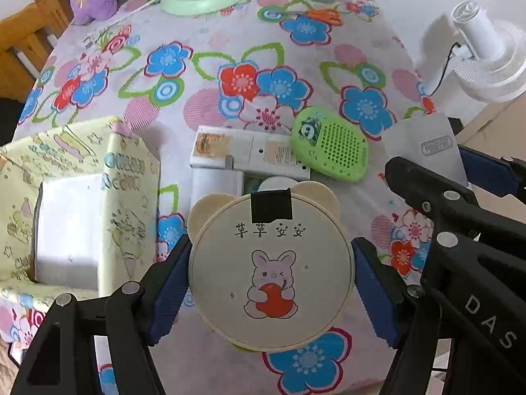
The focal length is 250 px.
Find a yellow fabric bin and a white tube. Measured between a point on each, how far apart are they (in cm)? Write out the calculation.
Yellow fabric bin: pixel (64, 197), depth ≈ 22.8 cm
White tube: pixel (213, 183), depth ≈ 21.9 cm
Difference in the image plane ≈ 20.2 cm
Depth difference = 22.8 - 21.9 = 0.9 cm
Straight-line distance = √(difference in the image plane² + depth difference²) = √(20.2² + 0.9²) = 20.2 cm
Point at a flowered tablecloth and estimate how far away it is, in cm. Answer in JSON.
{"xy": [227, 50], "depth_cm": 32.8}
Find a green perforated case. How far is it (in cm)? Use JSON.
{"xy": [330, 144], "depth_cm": 25.3}
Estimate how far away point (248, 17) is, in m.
0.363
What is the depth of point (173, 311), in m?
0.081
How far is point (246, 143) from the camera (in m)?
0.251
